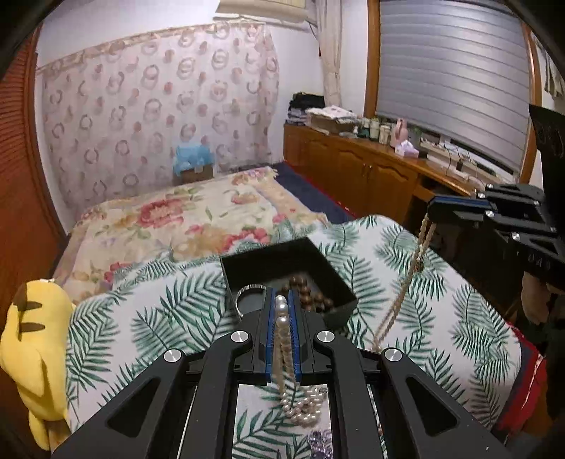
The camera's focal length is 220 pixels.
Q: Give the pixel coordinates of a flowered bed. Don't guess: give "n/a" if it isn't shown.
A: x=184, y=219
Q: Where in the image can you see the wooden cabinet? Don't guess: give "n/a" if it isn't shown.
A: x=371, y=173
Q: Given the surface at x=131, y=234 and the black jewelry box seen at x=339, y=282, return the one closer to the camera. Don't guess: give "n/a" if it isn't shown.
A: the black jewelry box seen at x=339, y=282
Q: Where in the image can you see a leaf-print tablecloth? Don't guess: give "n/a" if it isn't shown.
A: x=141, y=318
